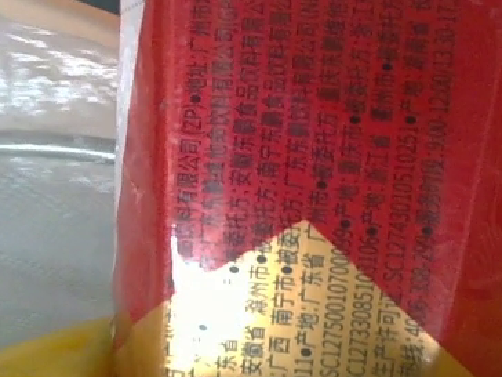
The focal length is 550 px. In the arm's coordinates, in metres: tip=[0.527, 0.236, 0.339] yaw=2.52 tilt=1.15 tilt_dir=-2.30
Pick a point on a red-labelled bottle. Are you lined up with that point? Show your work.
Red-labelled bottle: at (342, 80)
Where the gripper would land, going straight down: (312, 342)
Offset right in the image ≈ -0.007 m, after correcting for the viewing angle (in raw pixels, the point is right of the landing spot)
Offset up in the image ≈ 0.015 m
Image right, in the arm's axes = (cos(yaw), sin(yaw)) = (cos(2.52), sin(2.52)) = (-0.813, 0.582)
Image up, in the arm's axes = (-sin(yaw), cos(yaw)) = (-0.582, -0.813)
Move = offset right · image right + offset up · image up = -0.007 · (-0.813, 0.582) + 0.015 · (-0.582, -0.813) = (-0.003, -0.016) m
Goal = tip + move = (0.527, 0.236) + (-0.003, -0.016) = (0.524, 0.220) m
Distance to move = √((-0.003)² + (-0.016)²) = 0.016 m
Lined up (within 0.02 m)? 0.016 < 0.02, so yes
